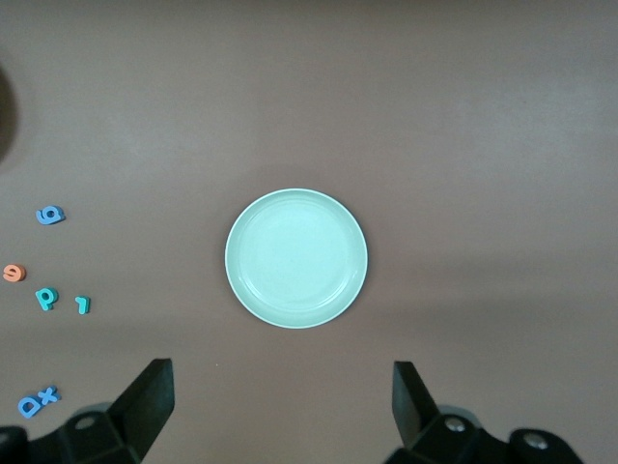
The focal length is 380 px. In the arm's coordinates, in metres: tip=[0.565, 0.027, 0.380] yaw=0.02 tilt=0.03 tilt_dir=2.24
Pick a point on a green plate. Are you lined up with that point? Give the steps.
Green plate: at (296, 257)
Spot straight below the gripper: (306, 250)
Error right in the picture ≈ -0.013 m
Error up in the picture ≈ -0.010 m
Picture right, in the arm's axes = (cos(yaw), sin(yaw)) = (cos(0.02), sin(0.02)) = (1.000, 0.020)
Picture up, in the arm's axes = (-sin(yaw), cos(yaw)) = (-0.020, 1.000)
Move = error right × picture right + error up × picture up = -0.013 × (1.000, 0.020) + (-0.010) × (-0.020, 1.000) = (-0.013, -0.010) m
New position = tip + move = (0.565, 0.027) + (-0.013, -0.010) = (0.552, 0.017) m
Length of the move = √((-0.013)² + (-0.010)²) = 0.016 m
Lined up (within 0.02 m)? 0.016 < 0.02, so yes
